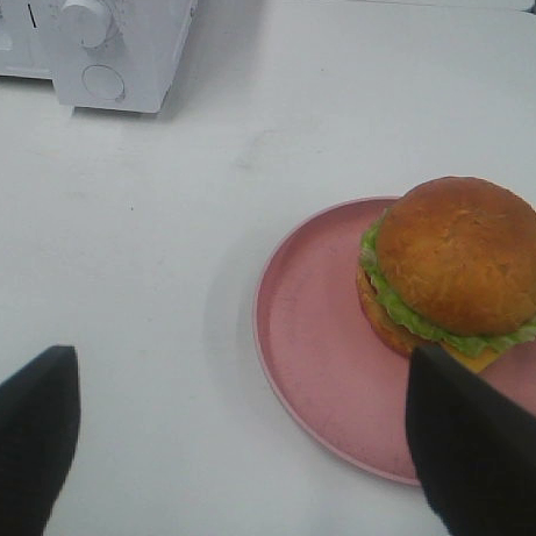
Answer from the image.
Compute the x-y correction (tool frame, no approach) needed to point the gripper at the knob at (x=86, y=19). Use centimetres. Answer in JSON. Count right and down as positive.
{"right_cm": -11.0, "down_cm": -6.7}
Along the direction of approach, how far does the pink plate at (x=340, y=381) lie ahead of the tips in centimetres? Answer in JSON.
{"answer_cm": 20.4}
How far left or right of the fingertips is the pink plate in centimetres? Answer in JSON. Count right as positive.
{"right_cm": 6.3}
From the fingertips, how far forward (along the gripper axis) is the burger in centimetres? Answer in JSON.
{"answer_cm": 17.2}
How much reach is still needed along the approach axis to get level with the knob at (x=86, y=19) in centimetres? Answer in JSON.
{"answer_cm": 36.3}
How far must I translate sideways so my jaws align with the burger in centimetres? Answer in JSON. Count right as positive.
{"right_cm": 11.3}
